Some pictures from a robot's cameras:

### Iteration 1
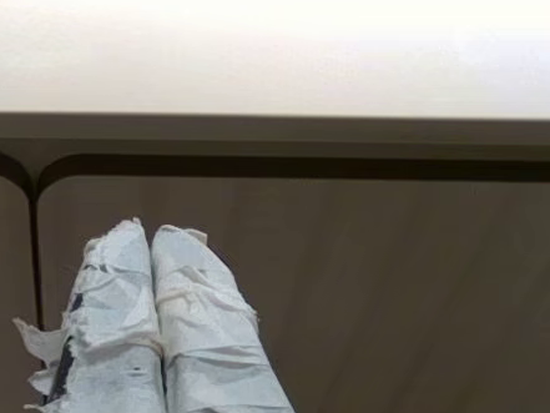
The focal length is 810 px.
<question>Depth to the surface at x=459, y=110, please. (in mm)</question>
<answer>about 386 millimeters</answer>

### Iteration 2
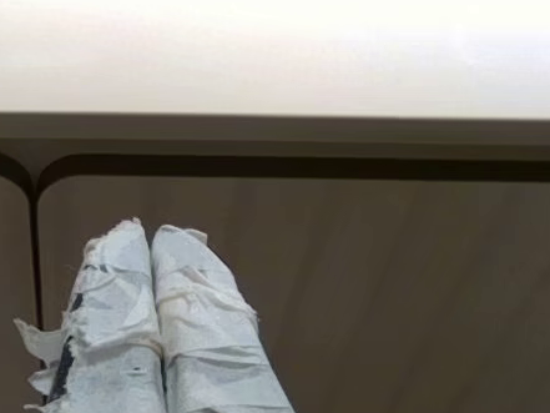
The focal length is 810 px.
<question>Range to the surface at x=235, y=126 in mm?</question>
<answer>about 363 millimeters</answer>
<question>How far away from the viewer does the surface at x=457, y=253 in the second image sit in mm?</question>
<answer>about 447 millimeters</answer>

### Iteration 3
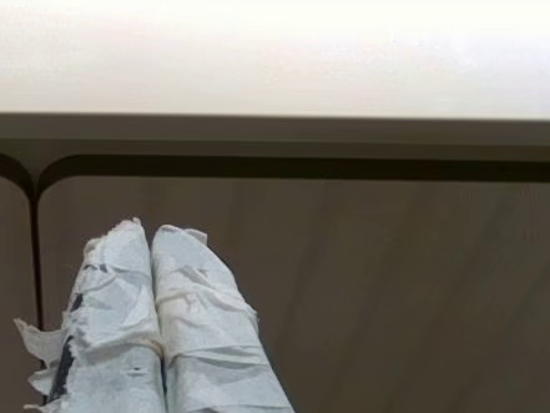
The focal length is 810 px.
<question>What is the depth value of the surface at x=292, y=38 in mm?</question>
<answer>about 409 millimeters</answer>
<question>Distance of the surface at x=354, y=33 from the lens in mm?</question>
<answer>about 420 millimeters</answer>

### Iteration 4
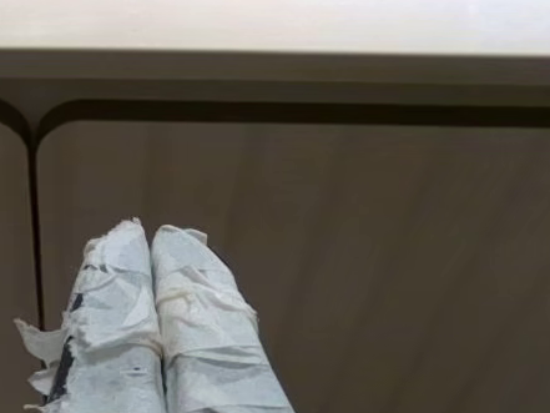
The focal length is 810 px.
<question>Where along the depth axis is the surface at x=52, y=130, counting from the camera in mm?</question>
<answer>about 346 millimeters</answer>
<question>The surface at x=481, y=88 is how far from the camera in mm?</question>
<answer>about 383 millimeters</answer>
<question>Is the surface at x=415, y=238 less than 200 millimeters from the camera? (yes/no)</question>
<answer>no</answer>
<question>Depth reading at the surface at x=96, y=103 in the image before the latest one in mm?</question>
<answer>about 351 millimeters</answer>
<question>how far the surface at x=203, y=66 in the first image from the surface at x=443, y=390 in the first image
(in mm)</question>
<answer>about 284 millimeters</answer>

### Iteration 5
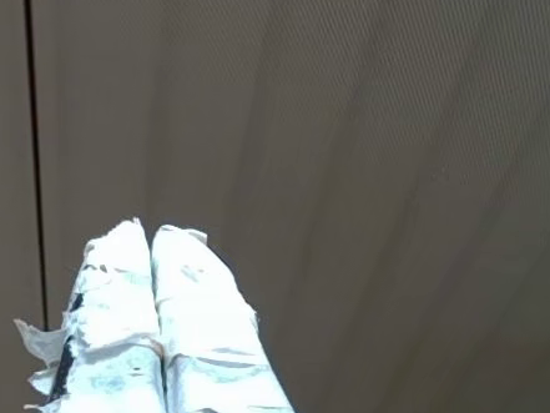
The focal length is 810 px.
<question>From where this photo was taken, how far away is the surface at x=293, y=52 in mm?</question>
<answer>about 355 millimeters</answer>
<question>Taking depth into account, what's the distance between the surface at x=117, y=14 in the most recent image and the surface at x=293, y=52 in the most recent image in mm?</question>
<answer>about 75 millimeters</answer>
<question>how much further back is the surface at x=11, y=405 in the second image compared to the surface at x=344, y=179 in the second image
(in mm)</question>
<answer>about 104 millimeters</answer>
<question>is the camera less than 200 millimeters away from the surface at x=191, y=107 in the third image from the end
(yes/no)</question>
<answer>no</answer>
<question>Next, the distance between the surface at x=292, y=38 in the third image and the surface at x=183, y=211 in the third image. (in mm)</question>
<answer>about 97 millimeters</answer>
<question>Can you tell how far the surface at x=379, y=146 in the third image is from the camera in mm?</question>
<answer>about 400 millimeters</answer>
